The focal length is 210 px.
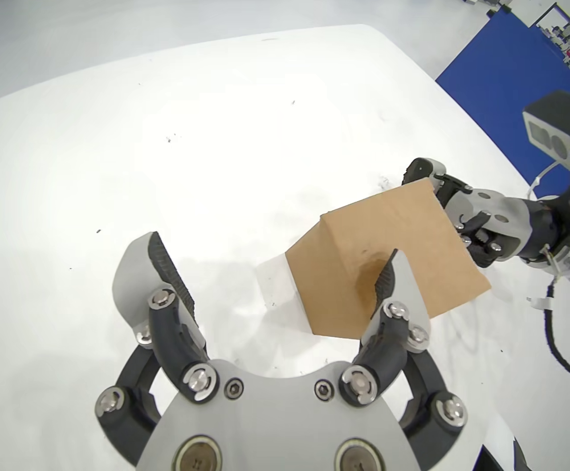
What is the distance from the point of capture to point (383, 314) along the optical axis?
8.5cm

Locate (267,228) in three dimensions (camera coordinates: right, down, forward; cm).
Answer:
(-1.0, -1.3, 21.2)

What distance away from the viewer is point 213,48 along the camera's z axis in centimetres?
28.6

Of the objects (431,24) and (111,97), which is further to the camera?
(431,24)

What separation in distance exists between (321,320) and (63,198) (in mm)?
234

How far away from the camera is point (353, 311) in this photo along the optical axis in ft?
0.411

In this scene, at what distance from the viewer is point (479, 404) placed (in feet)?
0.688

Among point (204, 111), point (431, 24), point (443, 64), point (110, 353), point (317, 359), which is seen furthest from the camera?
point (443, 64)

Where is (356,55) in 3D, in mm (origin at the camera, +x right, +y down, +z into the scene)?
(154, -364, 397)

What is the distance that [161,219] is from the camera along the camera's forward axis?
18.5 cm

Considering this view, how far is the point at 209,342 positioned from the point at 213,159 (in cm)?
17.5

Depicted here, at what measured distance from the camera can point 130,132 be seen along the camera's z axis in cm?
20.5

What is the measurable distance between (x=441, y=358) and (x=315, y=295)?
0.177 metres

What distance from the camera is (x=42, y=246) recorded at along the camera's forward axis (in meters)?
0.151

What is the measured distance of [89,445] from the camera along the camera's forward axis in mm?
120

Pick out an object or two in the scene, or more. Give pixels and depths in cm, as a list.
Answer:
- carton (401,232): 12.5 cm

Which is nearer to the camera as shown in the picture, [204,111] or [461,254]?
[461,254]

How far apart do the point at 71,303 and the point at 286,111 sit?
0.305 metres
